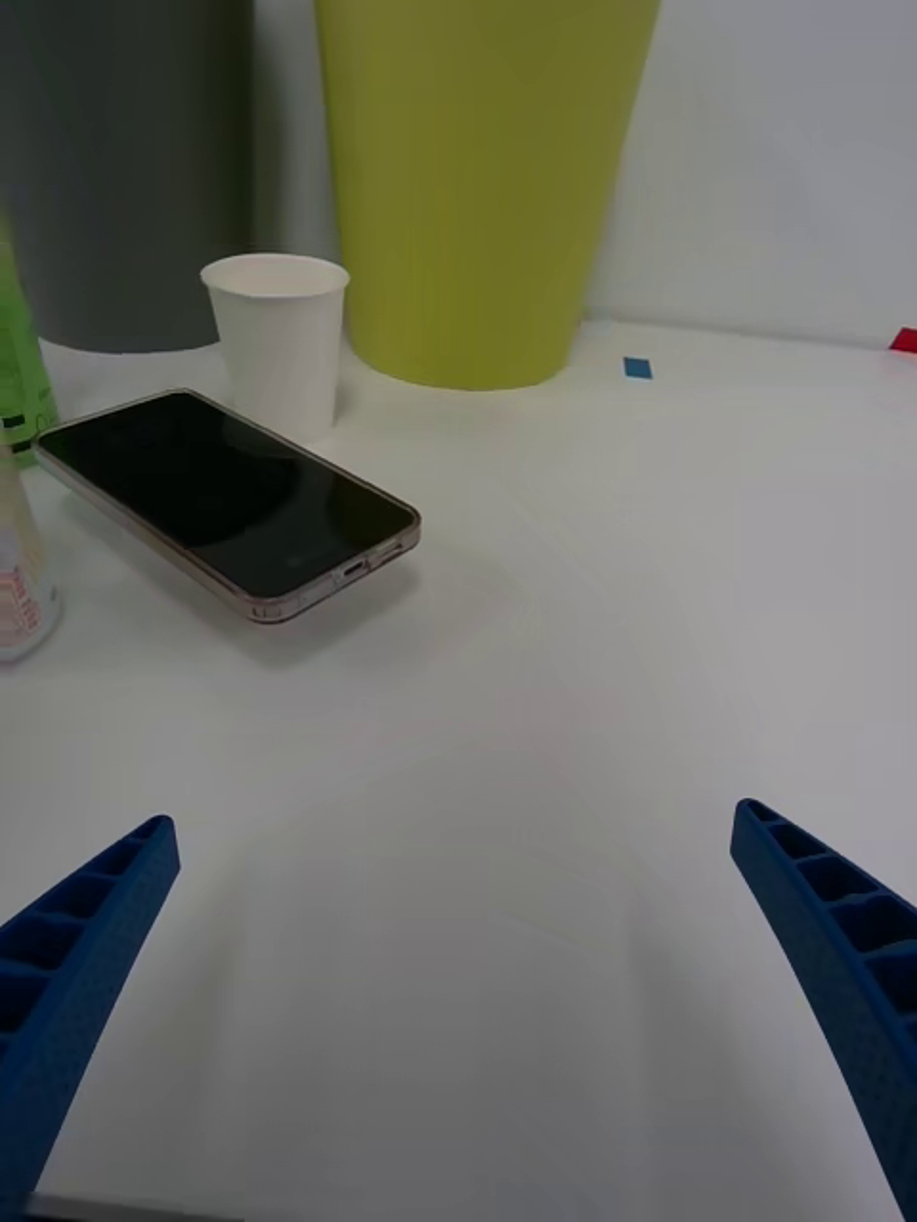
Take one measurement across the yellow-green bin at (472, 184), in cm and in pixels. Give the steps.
Physical size ≈ 16.1 cm
Edges: (337, 194), (608, 194)
Size in pixels = 608 - 337 = 271 px
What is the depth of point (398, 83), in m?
0.374
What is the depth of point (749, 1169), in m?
0.161
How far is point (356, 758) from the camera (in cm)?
24.1
